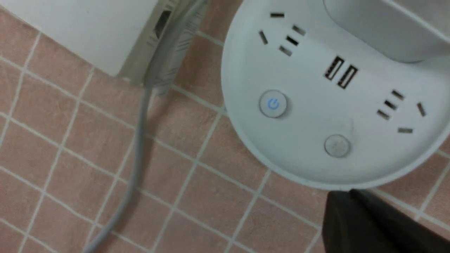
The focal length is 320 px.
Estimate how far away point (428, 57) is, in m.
0.153
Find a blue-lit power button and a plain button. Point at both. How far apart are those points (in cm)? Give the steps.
Blue-lit power button: pixel (274, 104), depth ~ 17.9 cm
Plain button: pixel (337, 146), depth ~ 17.8 cm
Gap across the image ~ 4.2 cm
Depth gap = 17.9 - 17.8 = 0.1 cm
Straight-line distance = sqrt(gap across the image**2 + depth gap**2) = sqrt(4.2**2 + 0.1**2) = 4.2 cm
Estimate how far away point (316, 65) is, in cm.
17.5
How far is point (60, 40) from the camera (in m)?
0.185
